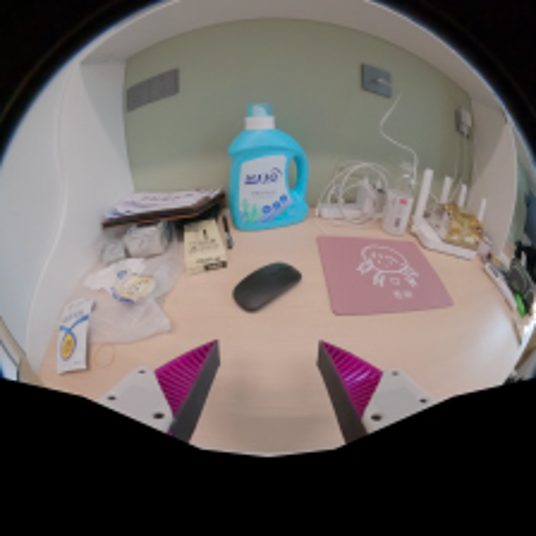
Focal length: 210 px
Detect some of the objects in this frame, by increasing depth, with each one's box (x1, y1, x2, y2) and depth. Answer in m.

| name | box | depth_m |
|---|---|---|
| clear plastic bag | [77, 239, 184, 345] | 0.251 |
| black computer mouse | [232, 263, 302, 311] | 0.298 |
| pink mouse pad | [318, 237, 452, 316] | 0.339 |
| beige small box | [184, 220, 227, 275] | 0.359 |
| white plastic bottle | [383, 175, 416, 234] | 0.394 |
| blue detergent bottle | [227, 103, 309, 230] | 0.408 |
| white wifi router | [412, 170, 486, 261] | 0.421 |
| paper stack | [105, 189, 220, 218] | 0.456 |
| white power strip | [318, 203, 361, 220] | 0.498 |

